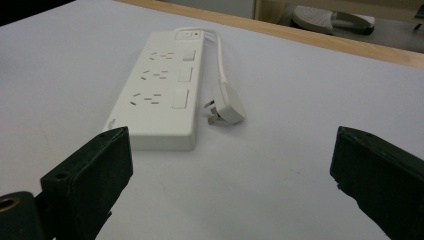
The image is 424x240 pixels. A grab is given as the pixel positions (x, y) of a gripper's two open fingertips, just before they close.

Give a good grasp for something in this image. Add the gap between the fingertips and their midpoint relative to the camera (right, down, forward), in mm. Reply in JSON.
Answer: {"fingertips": [[204, 115], [252, 108]], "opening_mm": 54, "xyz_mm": [19, -8, 235]}

